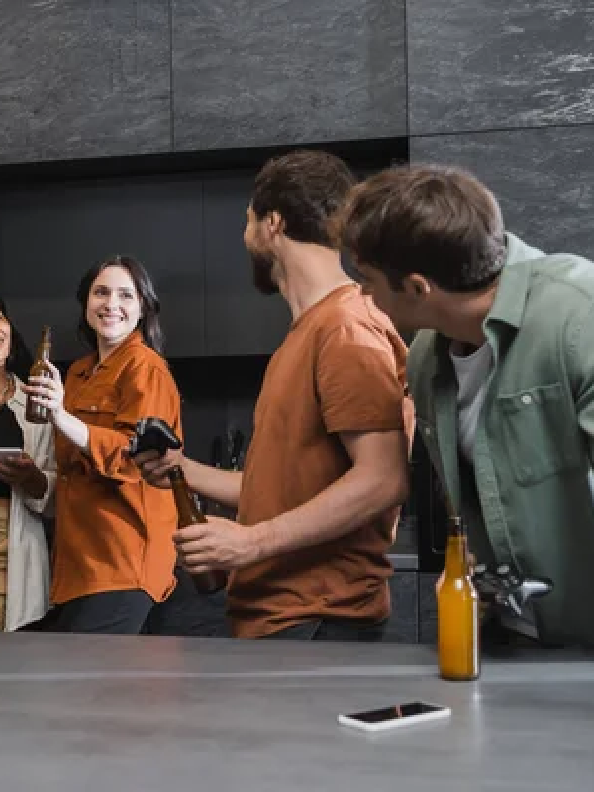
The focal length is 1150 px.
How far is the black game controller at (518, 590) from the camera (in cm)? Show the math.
Opposite edges: (475, 568), (548, 594)
Real size: about 9.2 cm
Size in the image = sqrt((548 - 475)^2 + (594 - 568)^2) = 77 px
Distance = focal length * real size / size in the image = 1150 * 9.2 / 77 = 137.4 cm
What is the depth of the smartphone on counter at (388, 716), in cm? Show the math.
Opposite edges: (343, 725), (447, 707)
Real size: about 10.9 cm
Size in the image = sqrt((447 - 343)^2 + (725 - 707)^2) = 106 px
Distance = focal length * real size / size in the image = 1150 * 10.9 / 106 = 118.3 cm
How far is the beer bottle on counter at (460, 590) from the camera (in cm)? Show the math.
Opposite edges: (455, 517), (458, 680)
Real size: about 19.0 cm
Size in the image = sqrt((458 - 455)^2 + (680 - 517)^2) = 163 px
Distance = focal length * real size / size in the image = 1150 * 19.0 / 163 = 134.0 cm
